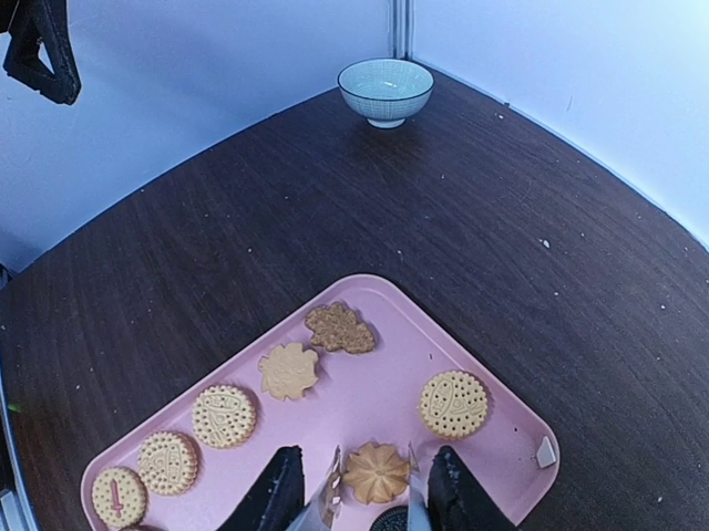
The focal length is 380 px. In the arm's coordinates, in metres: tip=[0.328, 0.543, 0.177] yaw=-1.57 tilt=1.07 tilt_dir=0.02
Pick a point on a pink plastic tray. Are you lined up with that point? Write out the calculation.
Pink plastic tray: at (362, 401)
Going straight down, the gripper lands at: (375, 491)
Error right in the image ≈ -0.008 m
Error up in the image ≈ 0.064 m
Image right, in the arm's axes = (cos(yaw), sin(yaw)) = (cos(-1.57), sin(-1.57)) = (0.001, -1.000)
Image up, in the arm's axes = (-sin(yaw), cos(yaw)) = (1.000, 0.001)
Move = error right × image right + error up × image up = -0.008 × (0.001, -1.000) + 0.064 × (1.000, 0.001) = (0.064, 0.008) m
Target = tip + move = (0.328, 0.543) + (0.064, 0.008) = (0.392, 0.551) m
Distance to move = √(0.064² + 0.008²) = 0.064 m
Lined up (within 0.02 m)? 0.064 ≥ 0.02, so no
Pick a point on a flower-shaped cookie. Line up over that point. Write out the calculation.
Flower-shaped cookie: at (378, 475)
Going straight down, the gripper lands at: (375, 491)
Error right in the image ≈ 0.002 m
Error up in the image ≈ 0.011 m
Image right, in the arm's axes = (cos(yaw), sin(yaw)) = (cos(-1.57), sin(-1.57)) = (0.001, -1.000)
Image up, in the arm's axes = (-sin(yaw), cos(yaw)) = (1.000, 0.001)
Move = error right × image right + error up × image up = 0.002 × (0.001, -1.000) + 0.011 × (1.000, 0.001) = (0.011, -0.002) m
Target = tip + move = (0.328, 0.543) + (0.011, -0.002) = (0.339, 0.541) m
Distance to move = √(0.011² + (-0.002)²) = 0.011 m
Already lined up (within 0.02 m)? 0.011 < 0.02, so yes
